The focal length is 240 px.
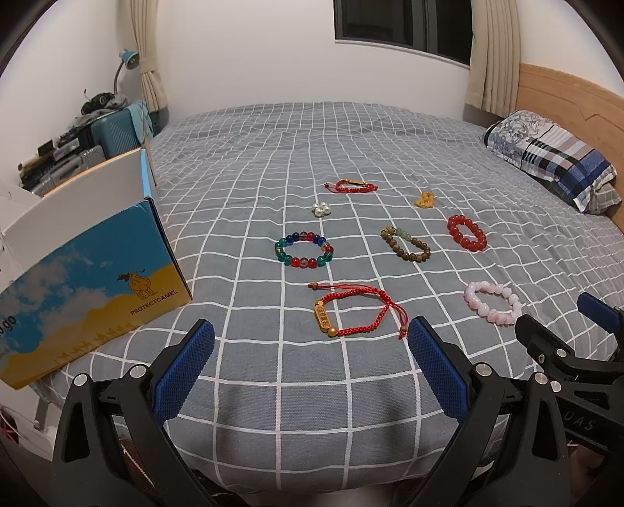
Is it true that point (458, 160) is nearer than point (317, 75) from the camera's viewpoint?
Yes

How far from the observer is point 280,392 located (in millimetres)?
150

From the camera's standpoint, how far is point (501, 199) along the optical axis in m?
0.397

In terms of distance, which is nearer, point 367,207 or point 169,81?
point 367,207

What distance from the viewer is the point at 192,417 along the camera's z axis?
0.133m

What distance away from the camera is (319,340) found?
18.3 cm

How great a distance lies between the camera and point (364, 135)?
2.647 ft

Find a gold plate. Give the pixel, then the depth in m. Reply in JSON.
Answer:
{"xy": [323, 317], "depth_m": 0.199}

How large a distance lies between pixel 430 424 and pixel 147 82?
1550 mm

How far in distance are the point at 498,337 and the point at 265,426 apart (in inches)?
8.33

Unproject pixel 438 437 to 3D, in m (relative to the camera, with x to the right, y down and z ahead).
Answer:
(0.089, 0.125, 0.112)

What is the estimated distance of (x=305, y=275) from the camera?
0.251 metres

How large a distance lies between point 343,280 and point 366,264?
3.6 cm

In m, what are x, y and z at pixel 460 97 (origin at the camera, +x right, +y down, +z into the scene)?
(0.882, -0.933, 0.970)

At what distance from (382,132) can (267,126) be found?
471mm

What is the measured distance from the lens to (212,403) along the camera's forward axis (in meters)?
0.143

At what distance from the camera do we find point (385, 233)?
0.288 metres

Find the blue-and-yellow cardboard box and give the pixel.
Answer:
(90,289)

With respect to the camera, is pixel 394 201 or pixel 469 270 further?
pixel 394 201

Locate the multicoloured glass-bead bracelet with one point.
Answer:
[303,250]
